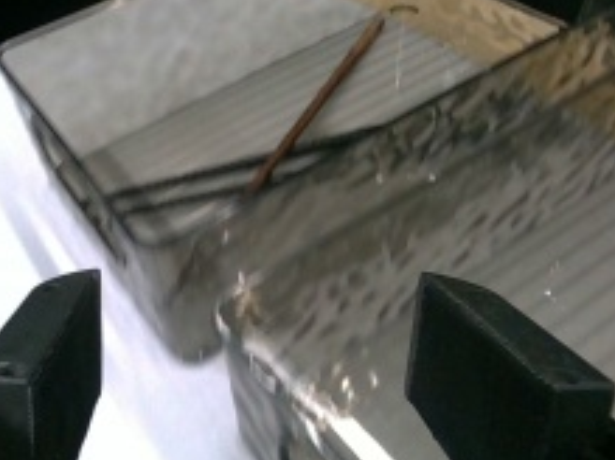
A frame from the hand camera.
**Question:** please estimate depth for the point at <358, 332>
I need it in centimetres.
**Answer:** about 24.2 cm

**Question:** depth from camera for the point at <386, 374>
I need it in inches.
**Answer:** about 9.4 in

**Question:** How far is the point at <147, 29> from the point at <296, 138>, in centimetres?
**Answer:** about 9.5 cm

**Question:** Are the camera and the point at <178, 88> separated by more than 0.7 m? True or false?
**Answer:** false

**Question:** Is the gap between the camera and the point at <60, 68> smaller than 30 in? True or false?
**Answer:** true

